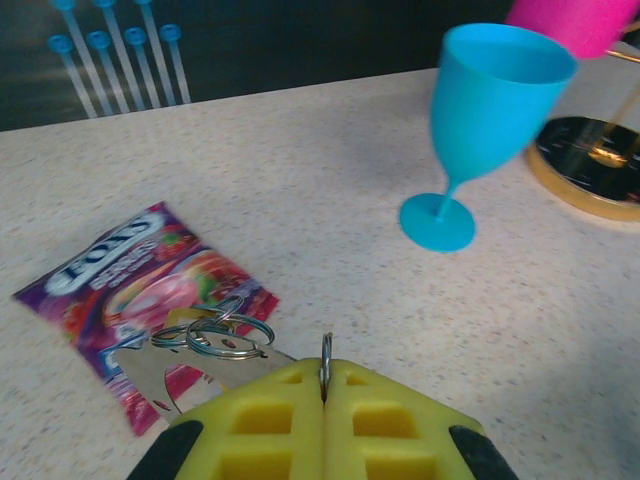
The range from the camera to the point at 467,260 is 35 cm.
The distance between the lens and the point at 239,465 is 6 cm.
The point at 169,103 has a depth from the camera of 48 cm.
